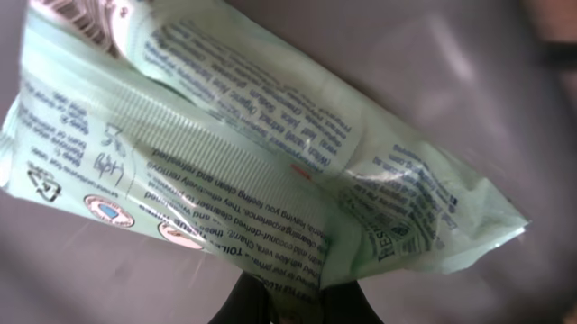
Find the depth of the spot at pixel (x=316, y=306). Around 65 mm
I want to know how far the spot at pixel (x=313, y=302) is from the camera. Around 67 mm
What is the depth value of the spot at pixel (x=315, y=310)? Around 64 mm
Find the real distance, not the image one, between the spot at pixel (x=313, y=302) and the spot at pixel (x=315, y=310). Around 4 mm
